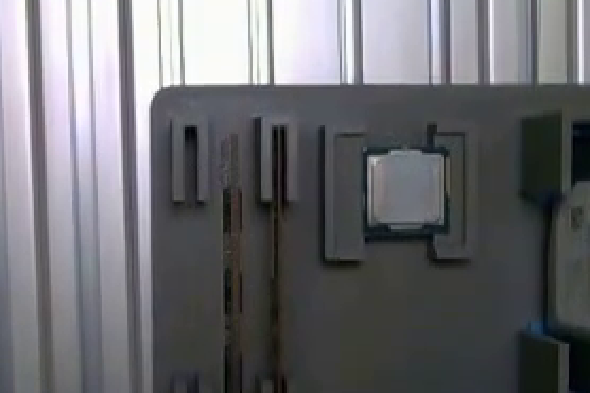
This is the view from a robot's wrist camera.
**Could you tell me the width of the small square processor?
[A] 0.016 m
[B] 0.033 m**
B

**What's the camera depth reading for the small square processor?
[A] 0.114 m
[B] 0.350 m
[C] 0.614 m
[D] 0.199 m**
B

